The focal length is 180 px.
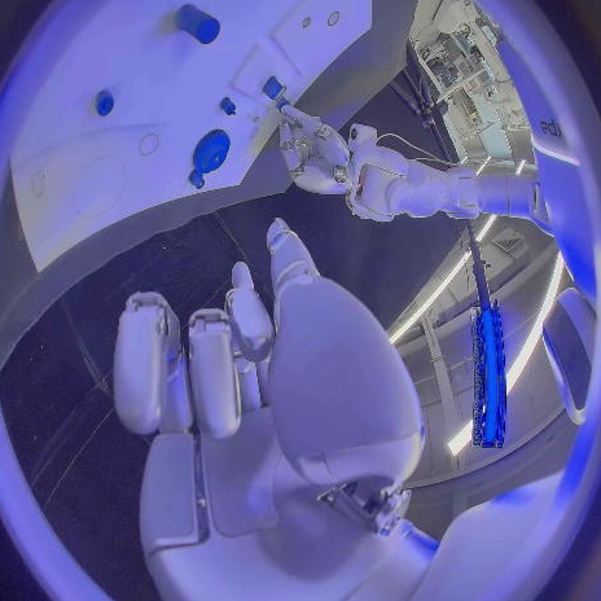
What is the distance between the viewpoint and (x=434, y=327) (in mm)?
2549

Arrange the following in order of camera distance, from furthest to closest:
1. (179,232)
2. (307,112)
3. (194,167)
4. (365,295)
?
(365,295)
(179,232)
(307,112)
(194,167)

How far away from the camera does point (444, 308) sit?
2.482 m

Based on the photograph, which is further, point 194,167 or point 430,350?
point 430,350

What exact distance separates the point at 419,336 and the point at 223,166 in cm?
309.6

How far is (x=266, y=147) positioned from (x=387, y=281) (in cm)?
105.2

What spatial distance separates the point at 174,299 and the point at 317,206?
2.560 feet

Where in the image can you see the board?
(90, 185)

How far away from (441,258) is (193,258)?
5.500 feet

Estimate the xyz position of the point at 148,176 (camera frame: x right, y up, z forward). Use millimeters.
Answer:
(-181, 121, 139)

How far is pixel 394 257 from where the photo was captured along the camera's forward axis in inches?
41.40

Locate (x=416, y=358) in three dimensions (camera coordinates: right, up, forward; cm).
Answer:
(187.6, -73.7, 241.6)

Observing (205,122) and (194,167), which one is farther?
(194,167)

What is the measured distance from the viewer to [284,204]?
0.824 metres

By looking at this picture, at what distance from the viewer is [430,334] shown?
227.6 centimetres

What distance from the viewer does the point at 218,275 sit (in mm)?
803

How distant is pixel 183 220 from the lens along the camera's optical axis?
0.286 m

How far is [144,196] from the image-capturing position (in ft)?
0.507
